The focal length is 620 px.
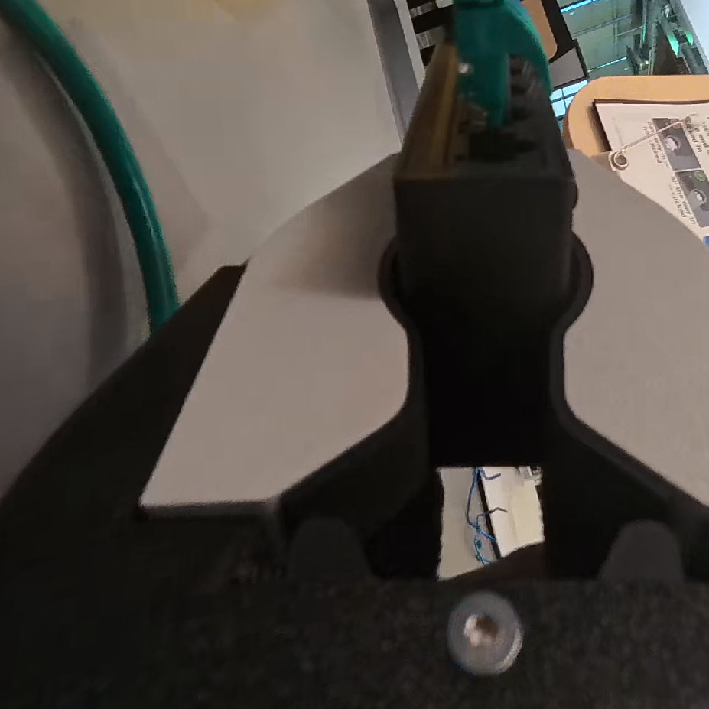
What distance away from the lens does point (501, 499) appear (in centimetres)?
39.3

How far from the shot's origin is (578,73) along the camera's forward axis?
122.13 inches

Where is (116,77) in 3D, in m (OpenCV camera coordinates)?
(-0.056, -0.069, 0.155)

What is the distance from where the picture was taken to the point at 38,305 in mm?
125

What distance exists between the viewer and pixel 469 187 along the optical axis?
2.94 inches

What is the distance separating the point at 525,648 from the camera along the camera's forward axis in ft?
0.176

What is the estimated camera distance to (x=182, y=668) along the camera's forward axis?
0.058m

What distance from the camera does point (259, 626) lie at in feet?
0.193

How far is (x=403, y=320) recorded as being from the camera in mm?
88

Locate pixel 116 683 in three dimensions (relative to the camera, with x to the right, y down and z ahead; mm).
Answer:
(-16, 23, 58)

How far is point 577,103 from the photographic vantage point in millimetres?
351
